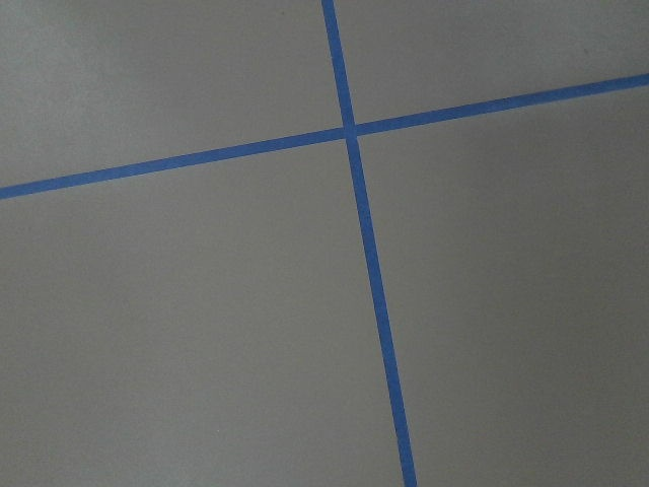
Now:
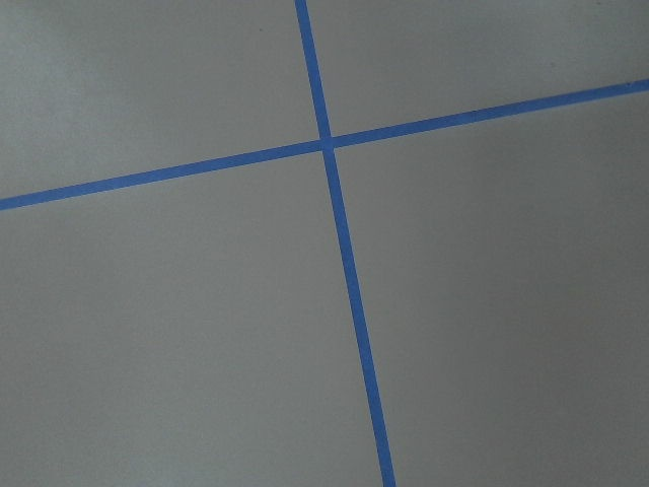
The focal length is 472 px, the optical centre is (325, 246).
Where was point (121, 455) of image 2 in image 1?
[136, 448]
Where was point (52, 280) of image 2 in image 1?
[66, 269]
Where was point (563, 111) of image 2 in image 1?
[596, 99]
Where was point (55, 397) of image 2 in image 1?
[69, 388]
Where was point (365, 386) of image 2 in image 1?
[387, 381]
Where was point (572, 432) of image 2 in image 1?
[601, 432]
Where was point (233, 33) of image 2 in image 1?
[254, 17]
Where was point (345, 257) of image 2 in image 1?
[367, 248]
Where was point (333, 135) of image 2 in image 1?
[356, 122]
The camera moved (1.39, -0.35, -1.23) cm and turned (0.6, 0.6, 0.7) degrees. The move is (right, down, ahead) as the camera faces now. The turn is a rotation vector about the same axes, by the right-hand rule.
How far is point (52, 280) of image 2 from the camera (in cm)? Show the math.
Match in image 1: (66, 269)
Lens distortion: small
Corrected for the turn = (66, 269) rotated by (-0.6, -0.6, -0.7) degrees = (60, 277)
Parallax in x = 60 − 52 = 8 px, too small to triangulate
Depth by eye ≈ 41.1 cm
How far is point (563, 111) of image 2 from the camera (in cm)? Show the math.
Match in image 1: (596, 99)
Lens distortion: small
Corrected for the turn = (596, 99) rotated by (-0.6, -0.6, -0.7) degrees = (587, 102)
Parallax in x = 587 − 563 = 24 px
Pixels from centre = 587 − 325 = 262 px
Depth = (focal length × move right − pixels from centre × move ahead) / parallax = (472 × 1.39 − 262 × (-1.23)) / 24 = (656.08 − (-322.26)) / 24 = 978.34 / 24 = 40.8 cm
